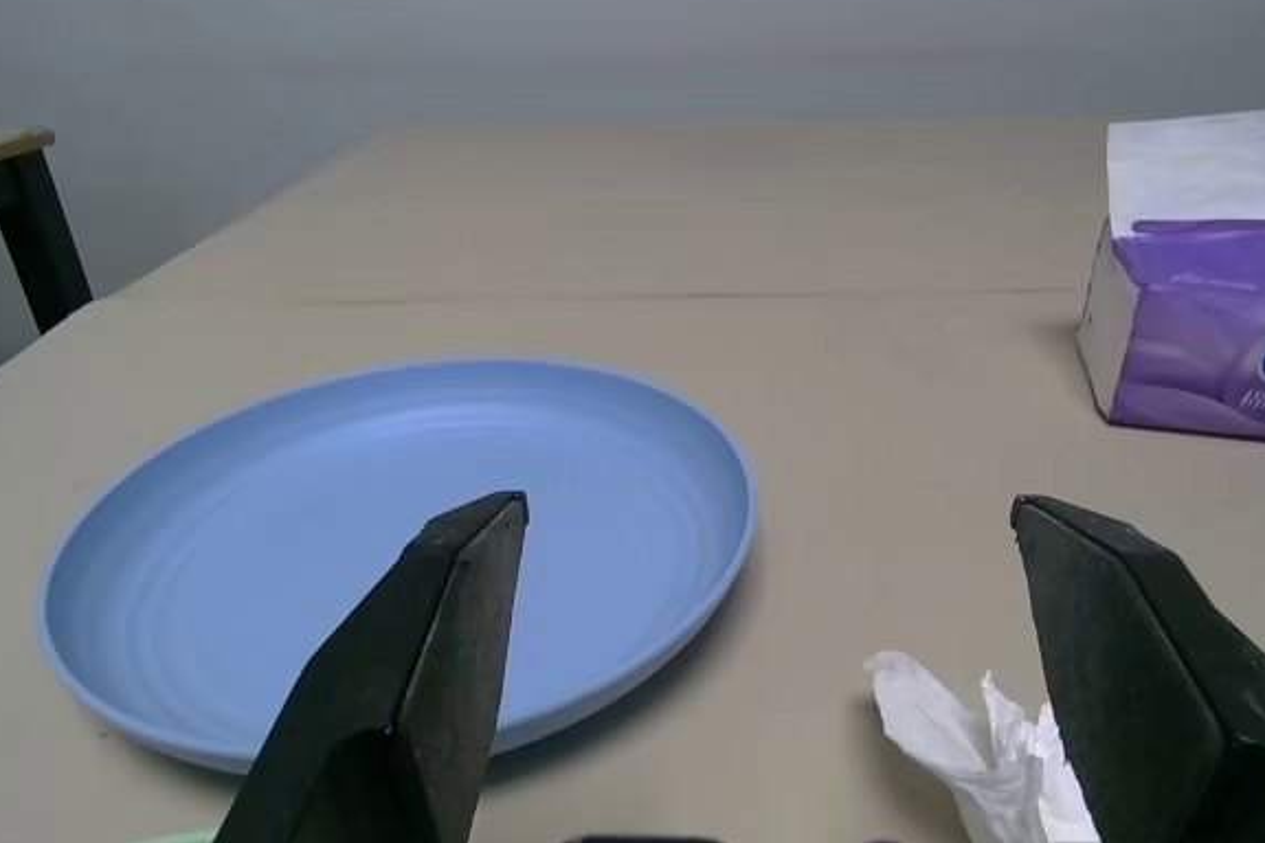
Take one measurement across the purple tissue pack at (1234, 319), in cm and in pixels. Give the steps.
Physical size: about 12.4 cm
Opposite edges: (1234, 117), (1234, 435)
Size in pixels = 435 - 117 = 318 px
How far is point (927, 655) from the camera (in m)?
0.222
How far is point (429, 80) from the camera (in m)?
1.276
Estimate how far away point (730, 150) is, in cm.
84.1
